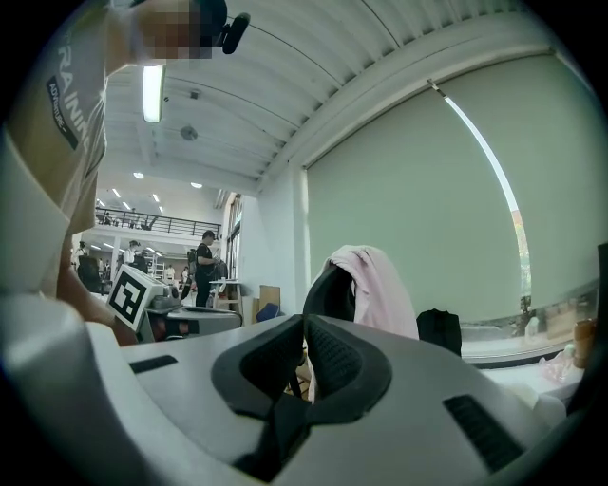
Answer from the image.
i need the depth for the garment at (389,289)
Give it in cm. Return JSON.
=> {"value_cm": 23}
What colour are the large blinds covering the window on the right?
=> The blinds are a pale grey-green.
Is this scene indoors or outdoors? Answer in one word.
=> Indoors
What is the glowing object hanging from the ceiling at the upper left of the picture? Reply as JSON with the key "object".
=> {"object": "light"}
